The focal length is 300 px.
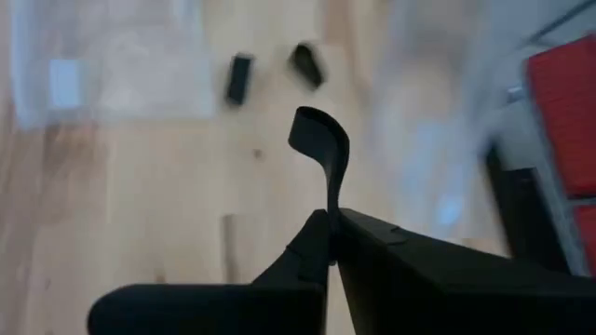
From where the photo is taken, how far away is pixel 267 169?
0.980 feet

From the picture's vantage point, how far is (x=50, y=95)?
24.5 centimetres

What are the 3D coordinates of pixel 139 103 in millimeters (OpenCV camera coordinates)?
(-144, -58, 270)

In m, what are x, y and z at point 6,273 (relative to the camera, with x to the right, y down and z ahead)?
(-0.201, 0.072, 0.206)

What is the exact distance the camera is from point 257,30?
1.120 feet

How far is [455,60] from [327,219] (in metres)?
0.469

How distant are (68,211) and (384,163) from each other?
12.02 inches

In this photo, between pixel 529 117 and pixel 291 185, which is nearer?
pixel 291 185

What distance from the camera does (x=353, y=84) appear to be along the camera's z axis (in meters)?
0.372

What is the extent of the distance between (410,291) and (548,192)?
129.9 centimetres

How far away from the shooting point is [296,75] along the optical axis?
344mm

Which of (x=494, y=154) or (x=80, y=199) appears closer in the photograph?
(x=80, y=199)

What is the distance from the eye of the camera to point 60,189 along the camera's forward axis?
0.231 metres

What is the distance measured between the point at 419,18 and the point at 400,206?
0.253 meters

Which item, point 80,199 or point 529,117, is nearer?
point 80,199

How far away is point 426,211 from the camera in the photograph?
0.356 metres

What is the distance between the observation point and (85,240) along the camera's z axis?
227 millimetres

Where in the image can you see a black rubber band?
(321,140)
